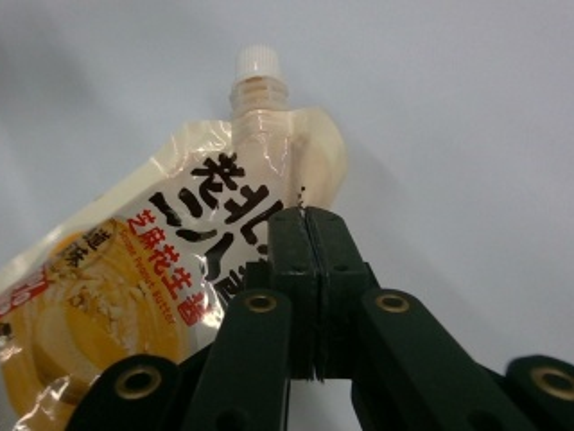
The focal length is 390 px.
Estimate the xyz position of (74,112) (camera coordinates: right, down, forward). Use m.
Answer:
(-0.105, -0.051, 0.185)

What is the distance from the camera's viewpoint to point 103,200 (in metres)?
0.158

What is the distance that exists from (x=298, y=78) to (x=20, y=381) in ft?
0.550

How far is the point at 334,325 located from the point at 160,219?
62 mm

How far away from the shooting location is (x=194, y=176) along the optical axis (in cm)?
12.0

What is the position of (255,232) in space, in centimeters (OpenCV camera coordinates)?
(-0.9, 0.5, 10.8)

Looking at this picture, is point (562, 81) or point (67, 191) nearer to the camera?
point (67, 191)

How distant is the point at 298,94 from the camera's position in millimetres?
191

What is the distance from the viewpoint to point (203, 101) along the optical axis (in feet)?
0.618

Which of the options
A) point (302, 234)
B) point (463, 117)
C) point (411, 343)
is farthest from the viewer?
point (463, 117)

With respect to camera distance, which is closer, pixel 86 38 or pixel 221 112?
pixel 221 112

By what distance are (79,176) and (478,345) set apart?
171 millimetres

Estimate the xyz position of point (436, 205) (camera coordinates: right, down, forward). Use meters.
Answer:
(0.060, -0.004, 0.161)

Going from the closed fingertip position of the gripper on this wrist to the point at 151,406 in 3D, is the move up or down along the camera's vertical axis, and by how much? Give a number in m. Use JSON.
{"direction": "down", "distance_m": 0.017}

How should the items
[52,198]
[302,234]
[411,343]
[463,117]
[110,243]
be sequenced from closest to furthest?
[411,343], [302,234], [110,243], [52,198], [463,117]

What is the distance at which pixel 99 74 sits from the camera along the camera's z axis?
0.650 ft

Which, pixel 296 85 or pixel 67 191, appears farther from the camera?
pixel 296 85

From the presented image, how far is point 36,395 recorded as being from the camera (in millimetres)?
103

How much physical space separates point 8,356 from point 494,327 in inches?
6.10

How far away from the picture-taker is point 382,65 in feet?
0.657

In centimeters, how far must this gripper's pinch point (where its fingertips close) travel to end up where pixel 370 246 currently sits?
4.9

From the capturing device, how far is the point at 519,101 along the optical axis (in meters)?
0.188

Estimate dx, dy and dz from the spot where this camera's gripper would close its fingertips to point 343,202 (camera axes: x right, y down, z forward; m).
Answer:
(0.020, -0.014, 0.049)

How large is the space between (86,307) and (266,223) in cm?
6.2

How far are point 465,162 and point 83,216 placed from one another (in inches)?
6.40

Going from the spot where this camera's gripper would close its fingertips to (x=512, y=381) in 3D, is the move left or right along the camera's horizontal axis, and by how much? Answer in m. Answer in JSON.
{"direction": "right", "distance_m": 0.029}

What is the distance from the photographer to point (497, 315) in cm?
14.0
